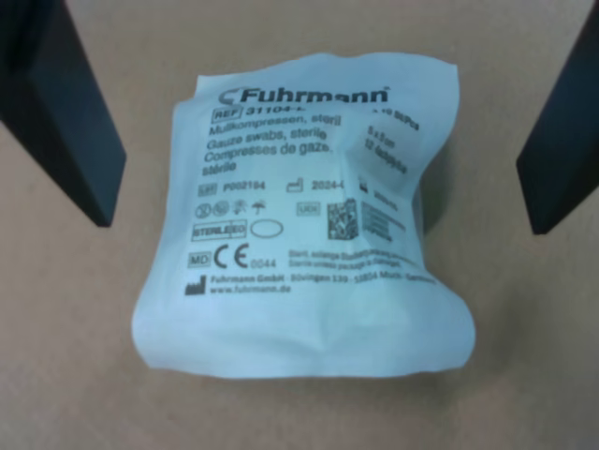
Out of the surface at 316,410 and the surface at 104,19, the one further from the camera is the surface at 104,19.
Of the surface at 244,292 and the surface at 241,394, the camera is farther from the surface at 241,394.
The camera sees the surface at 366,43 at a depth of 181 millimetres.
